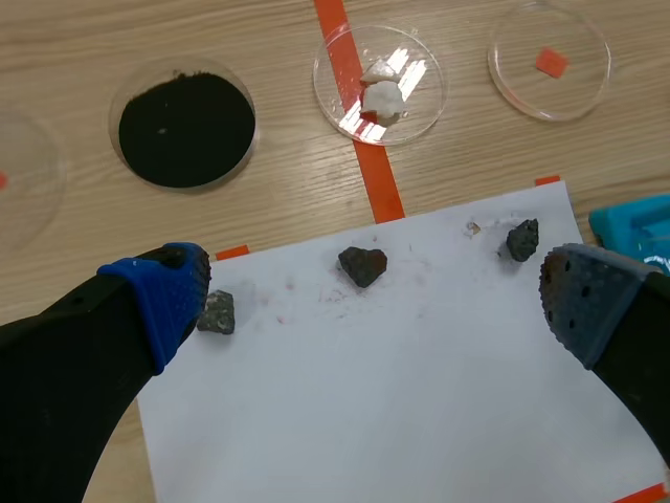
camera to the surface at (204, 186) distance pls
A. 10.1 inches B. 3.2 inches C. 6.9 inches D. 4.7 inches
A.
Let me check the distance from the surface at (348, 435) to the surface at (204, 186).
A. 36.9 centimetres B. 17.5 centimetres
B.
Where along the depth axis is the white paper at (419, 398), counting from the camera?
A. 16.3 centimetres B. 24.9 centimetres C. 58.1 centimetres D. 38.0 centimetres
B.
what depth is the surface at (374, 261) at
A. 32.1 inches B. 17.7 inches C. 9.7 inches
C.
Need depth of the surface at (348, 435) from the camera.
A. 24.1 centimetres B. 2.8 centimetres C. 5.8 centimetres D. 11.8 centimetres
A.
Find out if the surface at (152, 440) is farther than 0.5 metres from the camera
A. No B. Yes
A.
